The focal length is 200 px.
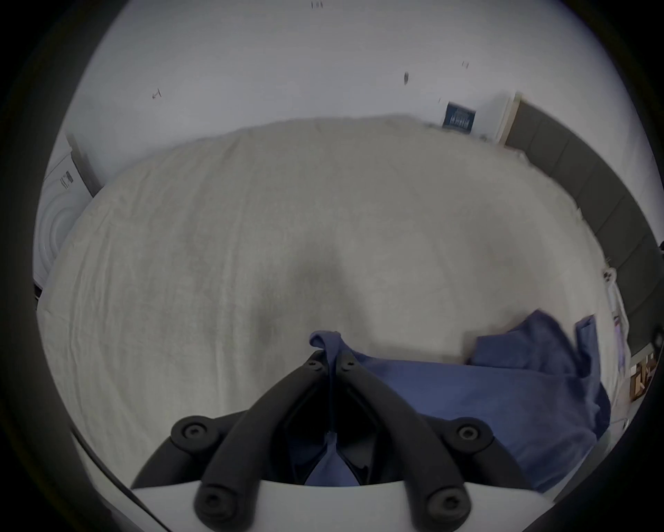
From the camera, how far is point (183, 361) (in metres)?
0.13

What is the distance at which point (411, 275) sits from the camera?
189 mm

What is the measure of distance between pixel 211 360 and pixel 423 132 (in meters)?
0.72

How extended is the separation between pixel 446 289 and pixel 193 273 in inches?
10.76

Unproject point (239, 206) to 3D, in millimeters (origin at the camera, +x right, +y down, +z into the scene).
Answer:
(-128, -83, 243)

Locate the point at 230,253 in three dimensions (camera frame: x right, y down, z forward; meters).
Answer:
(-0.113, -0.015, 0.198)

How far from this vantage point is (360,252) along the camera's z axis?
20.3 centimetres

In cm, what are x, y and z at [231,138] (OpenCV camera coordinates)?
(-29.4, -37.3, 44.4)

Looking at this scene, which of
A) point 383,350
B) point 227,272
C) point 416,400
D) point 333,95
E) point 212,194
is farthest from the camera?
point 333,95

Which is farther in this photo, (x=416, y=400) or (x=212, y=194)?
(x=212, y=194)

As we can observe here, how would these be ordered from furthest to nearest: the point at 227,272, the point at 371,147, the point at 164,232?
the point at 371,147 > the point at 164,232 > the point at 227,272

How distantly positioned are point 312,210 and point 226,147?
383mm

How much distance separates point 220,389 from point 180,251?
17.2cm

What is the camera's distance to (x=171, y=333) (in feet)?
0.47

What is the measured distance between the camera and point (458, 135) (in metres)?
0.53

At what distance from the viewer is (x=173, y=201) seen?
26.2 centimetres

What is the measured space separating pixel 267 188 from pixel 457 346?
0.31 meters

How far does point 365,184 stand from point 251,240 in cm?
18.1

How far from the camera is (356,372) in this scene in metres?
0.08

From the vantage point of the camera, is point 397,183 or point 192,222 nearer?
point 192,222

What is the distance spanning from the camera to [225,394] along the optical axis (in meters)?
0.12

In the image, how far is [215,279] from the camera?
0.588 ft

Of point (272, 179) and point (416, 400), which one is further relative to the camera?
point (272, 179)
